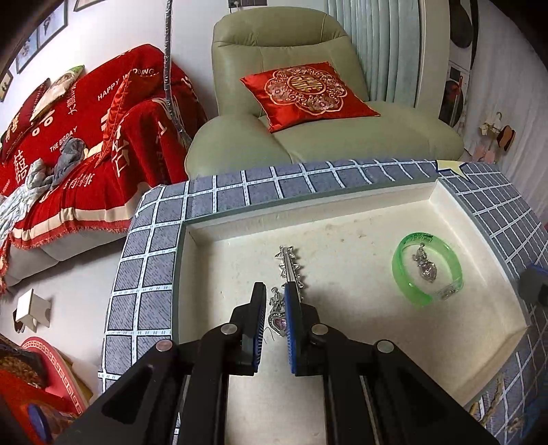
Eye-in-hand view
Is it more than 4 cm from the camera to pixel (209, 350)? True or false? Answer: true
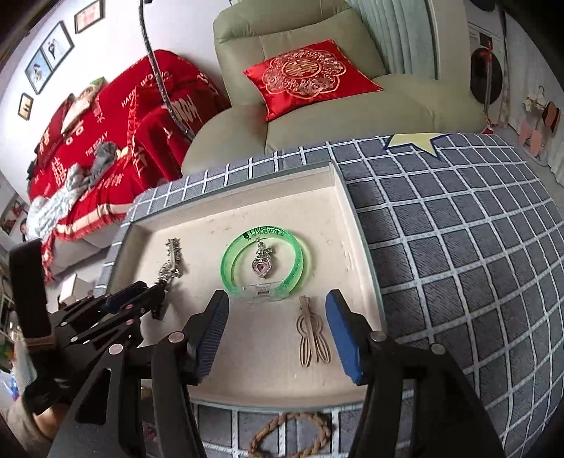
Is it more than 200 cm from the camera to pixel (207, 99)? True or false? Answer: false
